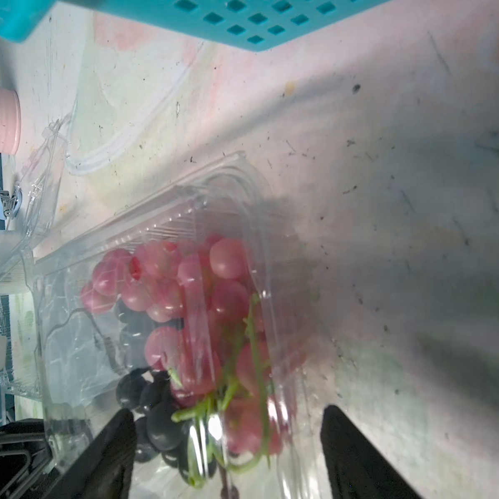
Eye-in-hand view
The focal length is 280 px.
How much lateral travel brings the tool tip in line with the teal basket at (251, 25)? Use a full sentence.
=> In the left-right direction, the teal basket at (251, 25) is displaced from the claw by 1.2 centimeters right.
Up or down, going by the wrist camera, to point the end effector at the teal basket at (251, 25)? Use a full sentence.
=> Seen from the hand camera, aiming at the teal basket at (251, 25) calls for a shift up.
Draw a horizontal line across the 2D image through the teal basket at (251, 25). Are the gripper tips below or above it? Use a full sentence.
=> The gripper tips appear below the teal basket at (251, 25) in the 2D image.
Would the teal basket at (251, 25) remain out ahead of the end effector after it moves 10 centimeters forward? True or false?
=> false
